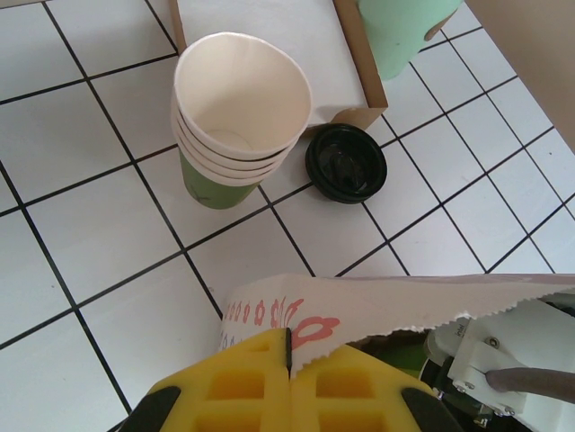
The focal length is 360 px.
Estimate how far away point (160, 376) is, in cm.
29.8
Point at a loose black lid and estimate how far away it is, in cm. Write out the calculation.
Position in the image: (346, 163)
Endpoints: (315, 134), (375, 193)
Size in the image = sqrt((375 - 315)^2 + (193 - 134)^2) = 84 px
Actual size ≈ 9.0 cm
Depth = focal length * actual size / size in the image = 360 * 9.0 / 84 = 38.6 cm
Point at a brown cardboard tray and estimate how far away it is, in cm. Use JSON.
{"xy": [356, 68], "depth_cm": 42.8}
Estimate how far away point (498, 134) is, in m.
0.517
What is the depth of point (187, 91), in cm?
23.7
